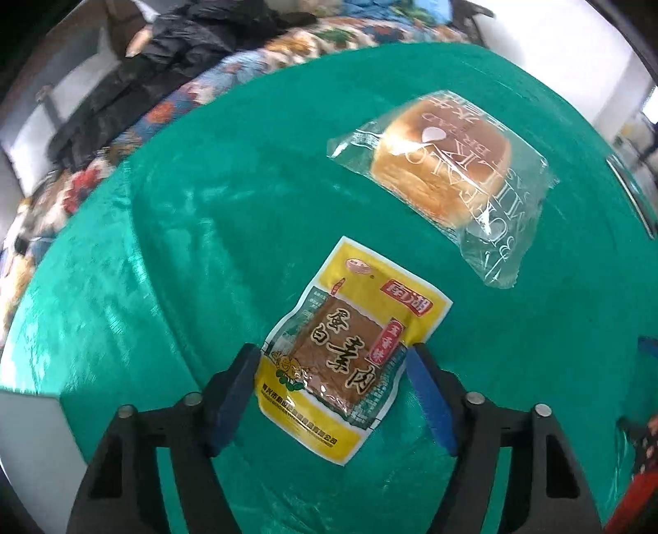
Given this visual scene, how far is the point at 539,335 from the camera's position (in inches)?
3.86

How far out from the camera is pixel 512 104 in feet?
0.544

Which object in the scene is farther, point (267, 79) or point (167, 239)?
point (267, 79)

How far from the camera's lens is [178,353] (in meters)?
0.103

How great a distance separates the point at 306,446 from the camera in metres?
0.089

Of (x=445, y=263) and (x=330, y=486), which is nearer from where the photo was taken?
(x=330, y=486)

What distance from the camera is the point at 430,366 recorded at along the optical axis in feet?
0.284

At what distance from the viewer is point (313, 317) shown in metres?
0.106

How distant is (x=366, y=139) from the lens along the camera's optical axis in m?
0.138

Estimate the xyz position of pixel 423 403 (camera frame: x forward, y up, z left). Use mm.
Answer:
(83, -45, -34)

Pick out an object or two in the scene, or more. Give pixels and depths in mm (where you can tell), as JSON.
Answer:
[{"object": "wrapped bread loaf", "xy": [440, 180]}, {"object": "yellow snack packet", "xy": [348, 349], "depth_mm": 100}, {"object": "green cloth", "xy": [185, 246], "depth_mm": 120}]

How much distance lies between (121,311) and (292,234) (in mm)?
113

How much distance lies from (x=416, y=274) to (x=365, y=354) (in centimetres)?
4.3

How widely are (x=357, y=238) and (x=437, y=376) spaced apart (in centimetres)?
7.1

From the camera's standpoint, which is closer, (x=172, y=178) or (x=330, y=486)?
(x=330, y=486)

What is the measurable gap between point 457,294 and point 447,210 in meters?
0.042

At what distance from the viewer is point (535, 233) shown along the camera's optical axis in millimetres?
115

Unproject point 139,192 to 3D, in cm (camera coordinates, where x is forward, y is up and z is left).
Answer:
(13.7, 6.7, 14.1)
